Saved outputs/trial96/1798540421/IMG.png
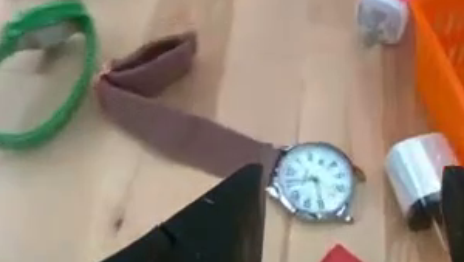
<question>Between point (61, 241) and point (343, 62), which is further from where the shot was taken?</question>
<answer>point (343, 62)</answer>
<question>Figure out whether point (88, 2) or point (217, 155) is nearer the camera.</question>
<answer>point (217, 155)</answer>
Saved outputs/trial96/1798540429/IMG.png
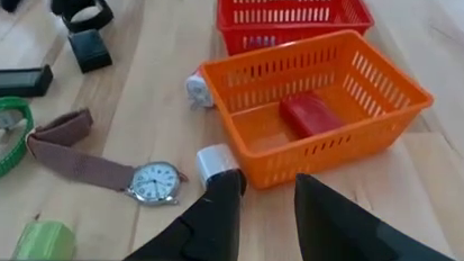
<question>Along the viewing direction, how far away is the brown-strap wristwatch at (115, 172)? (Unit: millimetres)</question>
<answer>298</answer>
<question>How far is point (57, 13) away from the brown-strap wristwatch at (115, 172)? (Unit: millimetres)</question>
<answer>129</answer>
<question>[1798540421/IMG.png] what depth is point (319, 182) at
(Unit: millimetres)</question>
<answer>236</answer>
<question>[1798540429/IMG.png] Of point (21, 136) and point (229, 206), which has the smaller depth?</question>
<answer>point (229, 206)</answer>
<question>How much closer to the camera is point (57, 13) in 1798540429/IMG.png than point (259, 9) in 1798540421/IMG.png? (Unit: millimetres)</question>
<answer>71</answer>
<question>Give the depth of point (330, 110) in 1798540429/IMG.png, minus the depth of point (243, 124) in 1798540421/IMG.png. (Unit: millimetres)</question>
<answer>64</answer>
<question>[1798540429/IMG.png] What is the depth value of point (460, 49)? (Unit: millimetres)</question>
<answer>416</answer>
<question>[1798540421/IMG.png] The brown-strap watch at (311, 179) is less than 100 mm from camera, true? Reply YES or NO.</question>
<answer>NO.</answer>
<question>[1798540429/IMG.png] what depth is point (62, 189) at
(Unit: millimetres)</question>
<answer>293</answer>
